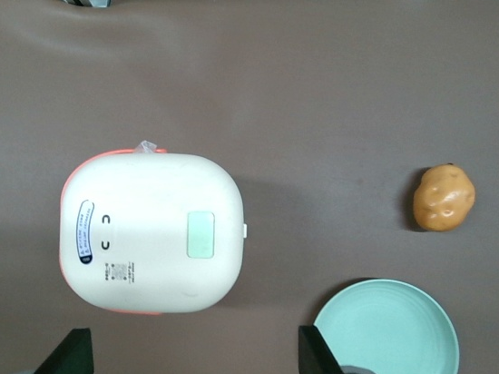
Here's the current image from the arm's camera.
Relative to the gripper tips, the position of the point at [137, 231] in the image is higher.
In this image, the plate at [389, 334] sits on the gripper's right.
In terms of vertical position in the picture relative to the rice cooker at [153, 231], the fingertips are further down.
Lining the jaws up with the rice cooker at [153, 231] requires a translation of 5.6 cm to the left and 0.2 cm up.
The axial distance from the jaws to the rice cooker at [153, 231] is 18.7 cm.
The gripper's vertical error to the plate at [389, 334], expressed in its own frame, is 17.2 cm down.
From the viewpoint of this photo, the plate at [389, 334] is 48.9 cm away.
